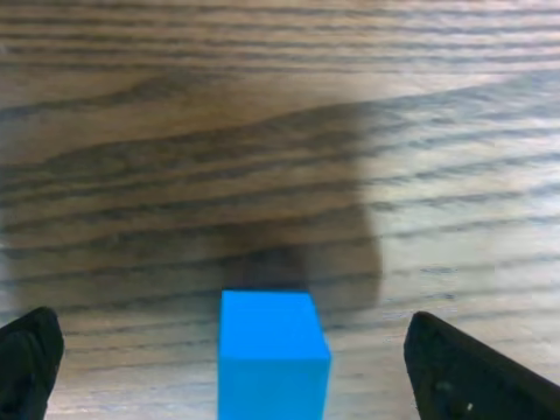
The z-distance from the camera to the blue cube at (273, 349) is 88 millimetres.
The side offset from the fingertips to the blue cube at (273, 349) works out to 10 millimetres right.
